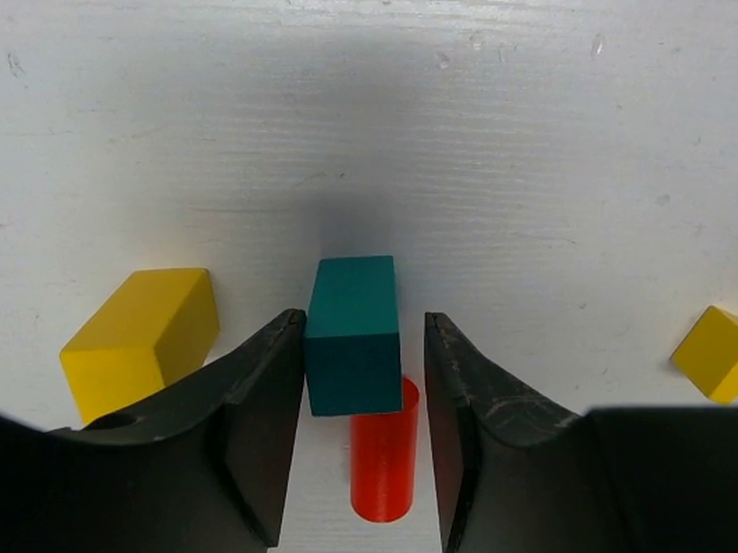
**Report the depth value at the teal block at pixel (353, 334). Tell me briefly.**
Close to 13.8 centimeters.

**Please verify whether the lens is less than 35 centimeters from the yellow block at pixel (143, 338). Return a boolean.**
true

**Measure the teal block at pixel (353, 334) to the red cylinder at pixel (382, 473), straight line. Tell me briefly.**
Straight line: 7.8 centimeters.

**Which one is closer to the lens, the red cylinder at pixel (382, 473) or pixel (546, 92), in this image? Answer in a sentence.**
Pixel (546, 92) sits closer.

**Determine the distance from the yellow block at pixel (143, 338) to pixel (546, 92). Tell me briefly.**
13.2 centimeters or so.

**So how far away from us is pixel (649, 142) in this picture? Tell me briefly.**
Depth: 16.5 centimeters.

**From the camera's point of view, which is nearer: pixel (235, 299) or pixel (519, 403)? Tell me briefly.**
Pixel (519, 403), I think.

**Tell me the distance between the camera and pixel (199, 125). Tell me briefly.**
Estimated at 16.3 centimeters.

